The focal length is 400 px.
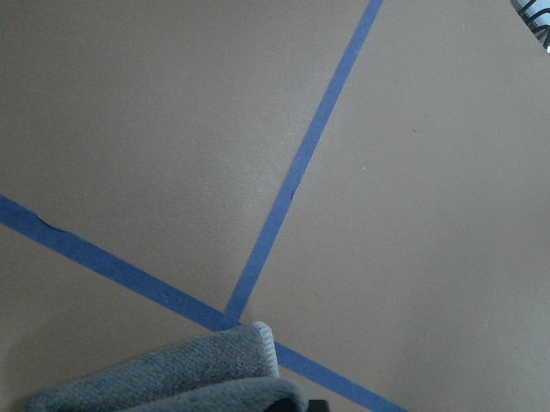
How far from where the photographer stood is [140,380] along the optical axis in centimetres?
18.1

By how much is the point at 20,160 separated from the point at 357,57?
0.220 meters

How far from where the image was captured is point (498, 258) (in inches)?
13.05

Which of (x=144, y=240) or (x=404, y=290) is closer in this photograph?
(x=144, y=240)

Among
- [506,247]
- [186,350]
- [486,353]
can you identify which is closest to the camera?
[186,350]

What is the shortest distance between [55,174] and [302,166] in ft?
0.441

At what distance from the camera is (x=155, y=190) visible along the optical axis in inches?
7.87

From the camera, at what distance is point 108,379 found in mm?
176

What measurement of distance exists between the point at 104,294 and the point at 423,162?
23.6cm

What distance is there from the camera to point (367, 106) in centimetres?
28.1

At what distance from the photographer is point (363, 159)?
0.272 m

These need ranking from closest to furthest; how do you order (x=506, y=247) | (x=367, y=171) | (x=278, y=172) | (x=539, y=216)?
1. (x=278, y=172)
2. (x=367, y=171)
3. (x=506, y=247)
4. (x=539, y=216)

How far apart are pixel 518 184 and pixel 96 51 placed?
356 millimetres

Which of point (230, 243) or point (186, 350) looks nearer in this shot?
point (186, 350)

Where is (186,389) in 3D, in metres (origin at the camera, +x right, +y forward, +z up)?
(-0.042, 0.187, -0.085)

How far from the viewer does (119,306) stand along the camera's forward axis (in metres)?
0.185

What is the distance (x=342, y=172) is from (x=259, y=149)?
0.061m

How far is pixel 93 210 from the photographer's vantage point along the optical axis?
184 mm

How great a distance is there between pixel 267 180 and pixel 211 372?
10.7 cm

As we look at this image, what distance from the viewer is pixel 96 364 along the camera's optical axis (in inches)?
6.96

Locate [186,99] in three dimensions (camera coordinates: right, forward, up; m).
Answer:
(-0.048, 0.214, 0.058)

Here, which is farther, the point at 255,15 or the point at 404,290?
the point at 404,290

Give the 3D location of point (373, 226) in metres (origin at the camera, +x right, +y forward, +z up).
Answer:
(0.066, 0.269, -0.012)
